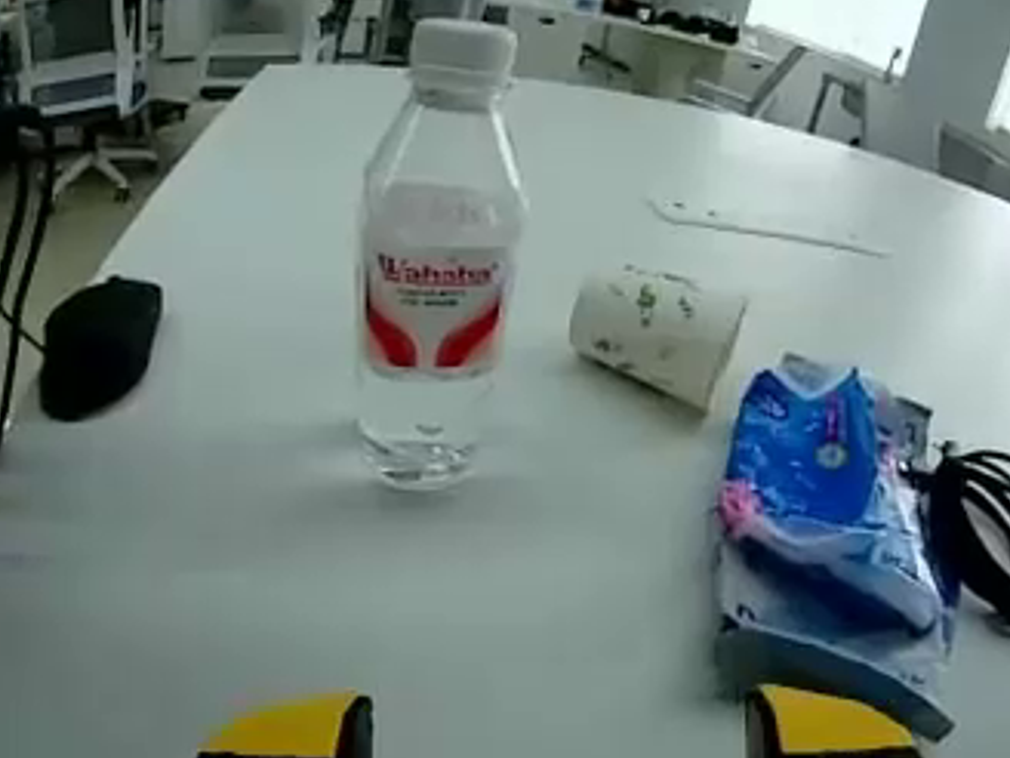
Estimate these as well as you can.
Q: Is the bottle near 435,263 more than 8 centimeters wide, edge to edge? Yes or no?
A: no
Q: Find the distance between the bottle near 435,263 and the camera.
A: roughly 0.195 meters
